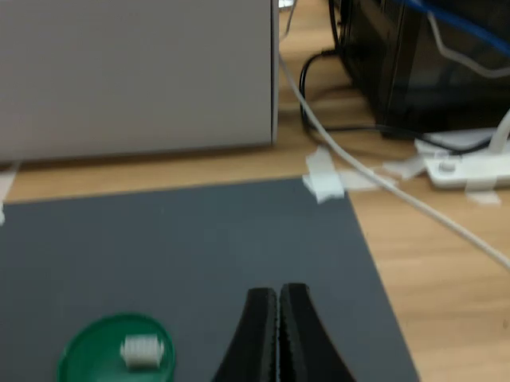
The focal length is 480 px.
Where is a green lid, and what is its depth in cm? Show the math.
Position in the image: (91, 358)
Opposite edges: (67, 347), (173, 347)
Span in the image = 173 - 67 = 106 px
Real span ~ 7.8 cm
Depth = focal length * real span / span in the image = 480 * 7.8 / 106 = 35.3 cm
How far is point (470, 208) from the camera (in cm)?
45.8
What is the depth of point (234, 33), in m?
0.446
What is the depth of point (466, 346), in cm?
35.6
